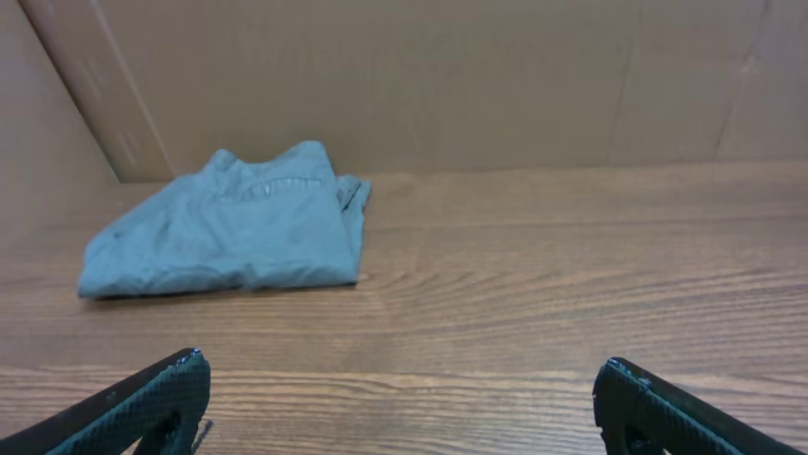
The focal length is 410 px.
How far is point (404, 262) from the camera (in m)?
0.420
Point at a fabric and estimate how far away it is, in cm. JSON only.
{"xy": [250, 226], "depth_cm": 43.8}
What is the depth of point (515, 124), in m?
0.561
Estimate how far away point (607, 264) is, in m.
0.392
